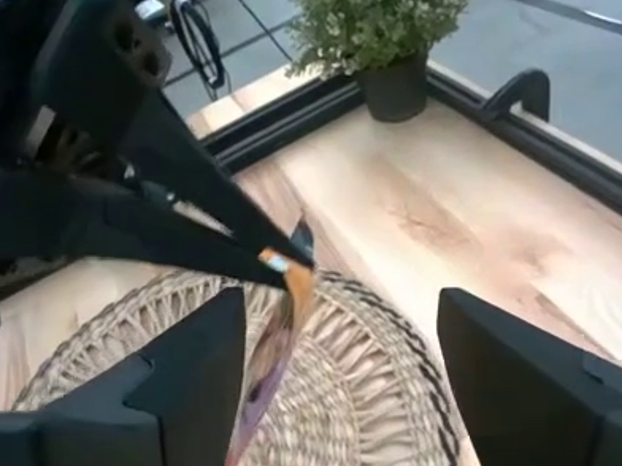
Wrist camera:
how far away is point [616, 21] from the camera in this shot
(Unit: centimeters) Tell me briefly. The depth of point [616, 21] is 211.6 cm.
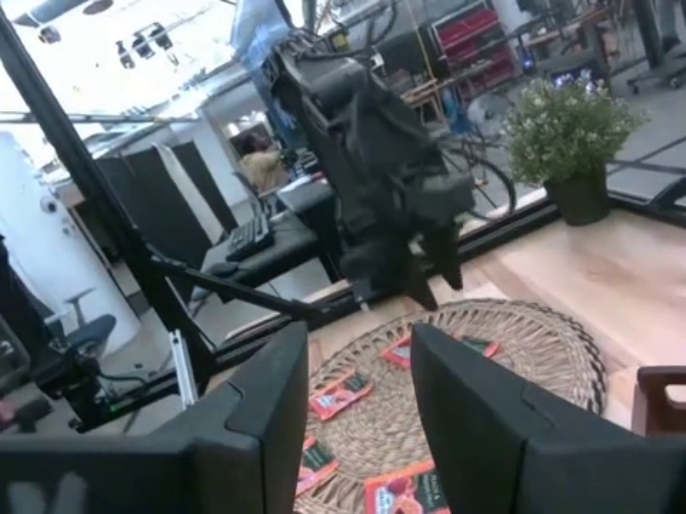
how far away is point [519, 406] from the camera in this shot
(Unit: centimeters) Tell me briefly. The depth of point [519, 406] is 6.8 cm.
